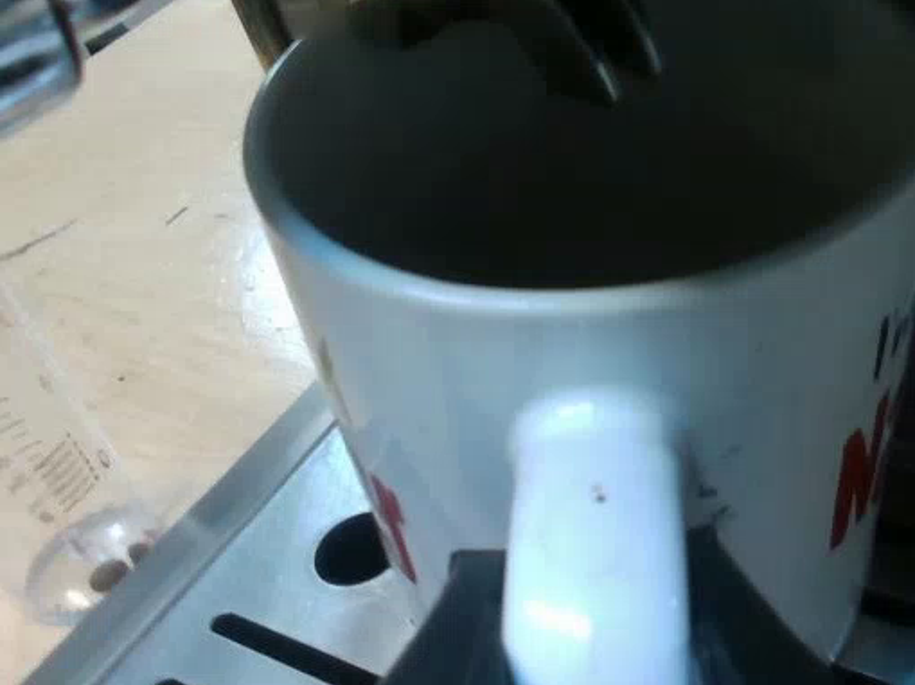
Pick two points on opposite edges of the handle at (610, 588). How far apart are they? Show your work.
Real span ≈ 1.6 cm
Edges: (503, 590), (685, 588)
Apparent span = √((685 − 503)² + (590 − 588)²) = 182 px
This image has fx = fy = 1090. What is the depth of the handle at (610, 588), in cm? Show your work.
Distance from the camera = focal length × real span / apparent span = 1090 × 1.6 / 182 = 9.6 cm
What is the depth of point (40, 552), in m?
0.279
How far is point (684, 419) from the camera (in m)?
0.114
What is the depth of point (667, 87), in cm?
16.7
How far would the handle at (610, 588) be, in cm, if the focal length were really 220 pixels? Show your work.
Distance from the camera = focal length × real span / apparent span = 220 × 1.6 / 182 = 1.9 cm
